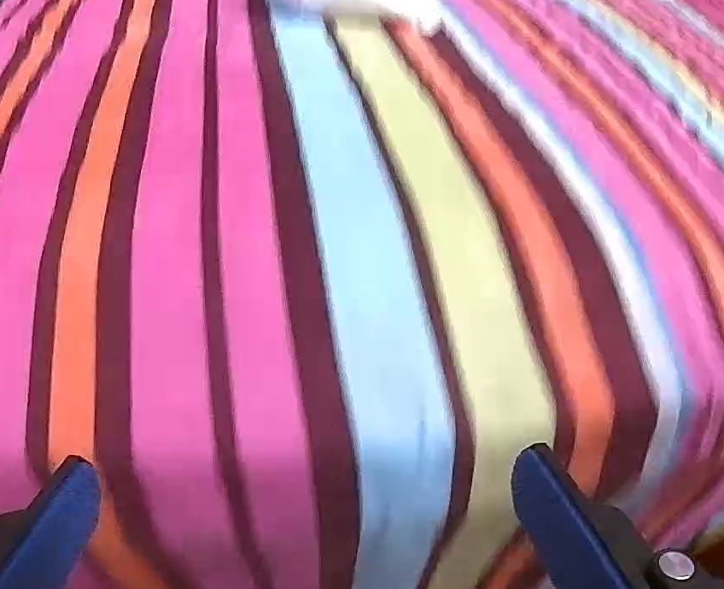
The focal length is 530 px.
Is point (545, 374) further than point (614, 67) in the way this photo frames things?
No

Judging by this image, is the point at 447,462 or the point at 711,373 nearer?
the point at 447,462

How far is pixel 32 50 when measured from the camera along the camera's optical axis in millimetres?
269

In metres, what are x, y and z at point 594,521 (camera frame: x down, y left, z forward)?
(0.040, -0.043, 0.082)

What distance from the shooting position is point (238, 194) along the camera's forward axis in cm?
19.8

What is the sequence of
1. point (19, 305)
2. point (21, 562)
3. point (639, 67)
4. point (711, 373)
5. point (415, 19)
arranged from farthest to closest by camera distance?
point (639, 67), point (415, 19), point (711, 373), point (19, 305), point (21, 562)

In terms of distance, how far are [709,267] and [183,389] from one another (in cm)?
23.4

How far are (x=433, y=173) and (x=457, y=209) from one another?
0.023 m

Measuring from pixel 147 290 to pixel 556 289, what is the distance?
15.0 centimetres

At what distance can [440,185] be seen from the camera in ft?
0.703

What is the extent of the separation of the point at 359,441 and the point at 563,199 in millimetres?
141

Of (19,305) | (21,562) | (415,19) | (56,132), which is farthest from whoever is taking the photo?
(415,19)

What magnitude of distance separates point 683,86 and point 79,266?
43.3 cm

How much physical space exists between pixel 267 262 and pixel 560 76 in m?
0.241

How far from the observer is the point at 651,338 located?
0.188 metres

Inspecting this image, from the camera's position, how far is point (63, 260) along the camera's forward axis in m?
0.172

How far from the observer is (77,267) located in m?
0.171

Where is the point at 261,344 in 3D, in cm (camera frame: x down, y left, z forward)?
(1.6, 3.2, 16.6)

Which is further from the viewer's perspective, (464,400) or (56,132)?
(56,132)

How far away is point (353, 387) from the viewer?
0.163 m

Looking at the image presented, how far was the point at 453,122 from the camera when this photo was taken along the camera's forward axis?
245 millimetres

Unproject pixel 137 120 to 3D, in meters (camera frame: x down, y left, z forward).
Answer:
(-0.084, 0.104, 0.224)

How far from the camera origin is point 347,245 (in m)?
0.190
